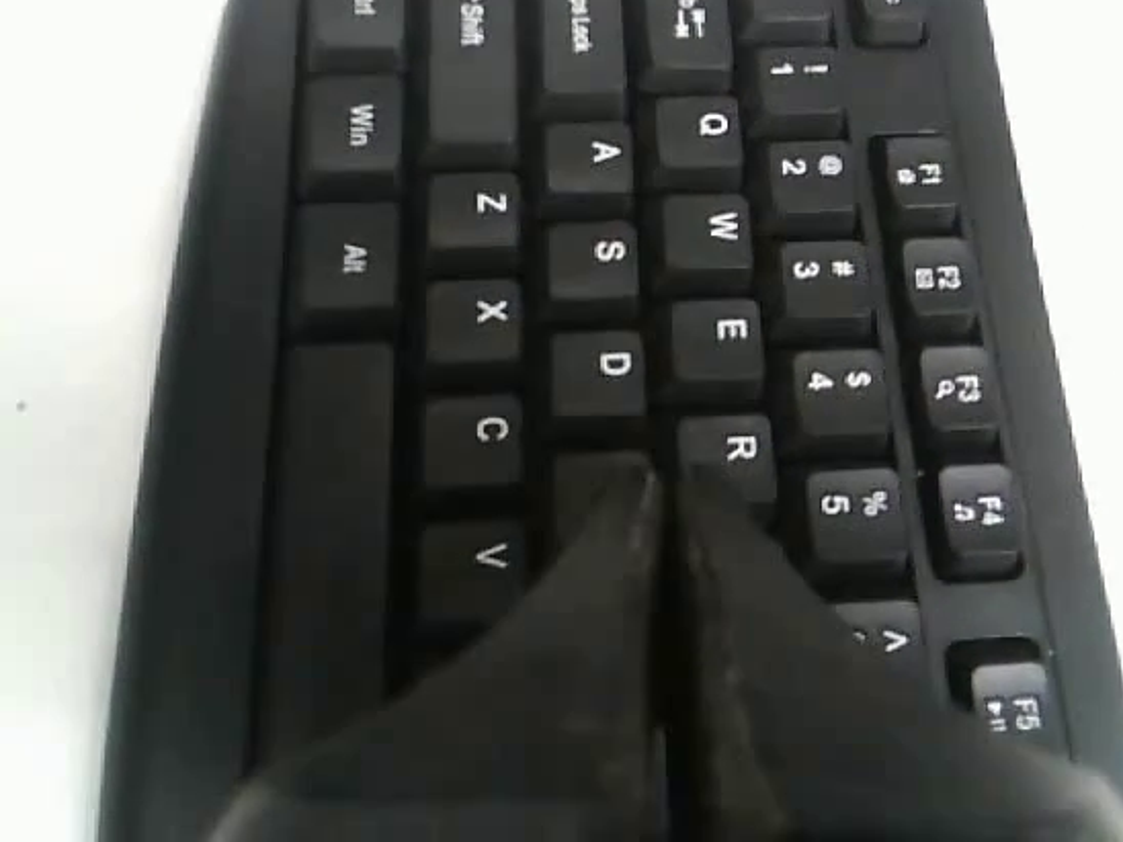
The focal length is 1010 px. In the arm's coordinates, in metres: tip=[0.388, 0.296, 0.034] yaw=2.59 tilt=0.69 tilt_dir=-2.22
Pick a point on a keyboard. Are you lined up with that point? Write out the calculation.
Keyboard: at (539, 212)
Going straight down, the gripper lands at: (646, 602)
Gap right in the image ≈ -0.018 m
Gap up in the image ≈ 0.062 m
Image right, in the arm's axes = (cos(yaw), sin(yaw)) = (cos(2.59), sin(2.59)) = (-0.852, 0.524)
Image up, in the arm's axes = (-sin(yaw), cos(yaw)) = (-0.524, -0.852)
Move = gap right × image right + gap up × image up = -0.018 × (-0.852, 0.524) + 0.062 × (-0.524, -0.852) = (-0.017, -0.062) m
Goal = tip + move = (0.388, 0.296) + (-0.017, -0.062) = (0.371, 0.234) m
Length of the move = √((-0.017)² + (-0.062)²) = 0.064 m
Lined up (within 0.02 m)? 0.064 ≥ 0.02, so no
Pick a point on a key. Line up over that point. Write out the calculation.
Key: at (472, 130)
Going straight down, the gripper lands at: (646, 602)
Gap right in the image ≈ -0.030 m
Gap up in the image ≈ 0.075 m
Image right, in the arm's axes = (cos(yaw), sin(yaw)) = (cos(2.59), sin(2.59)) = (-0.852, 0.524)
Image up, in the arm's axes = (-sin(yaw), cos(yaw)) = (-0.524, -0.852)
Move = gap right × image right + gap up × image up = -0.030 × (-0.852, 0.524) + 0.075 × (-0.524, -0.852) = (-0.014, -0.080) m
Goal = tip + move = (0.388, 0.296) + (-0.014, -0.080) = (0.374, 0.216) m
Length of the move = √((-0.014)² + (-0.080)²) = 0.081 m
Lined up already (within 0.02 m)? 0.081 ≥ 0.02, so no
